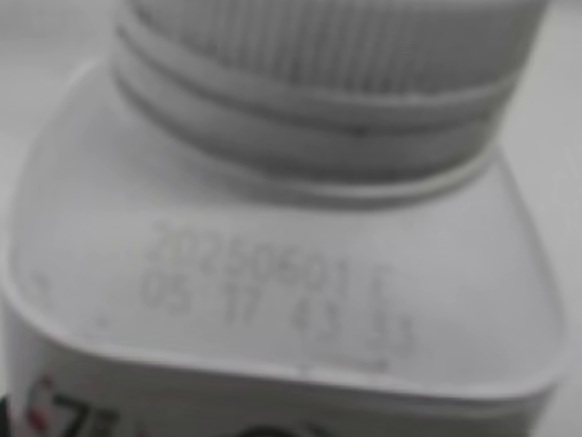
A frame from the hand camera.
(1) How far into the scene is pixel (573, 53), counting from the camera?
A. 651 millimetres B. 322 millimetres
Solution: B
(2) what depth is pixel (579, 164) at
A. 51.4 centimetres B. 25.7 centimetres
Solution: B
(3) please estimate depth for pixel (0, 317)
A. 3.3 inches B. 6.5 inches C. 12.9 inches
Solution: B
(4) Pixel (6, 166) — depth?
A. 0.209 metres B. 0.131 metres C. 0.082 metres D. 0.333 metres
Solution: A
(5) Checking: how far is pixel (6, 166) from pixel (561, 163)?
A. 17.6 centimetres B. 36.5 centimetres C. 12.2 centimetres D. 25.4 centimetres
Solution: A
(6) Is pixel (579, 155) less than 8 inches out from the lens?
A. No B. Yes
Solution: A
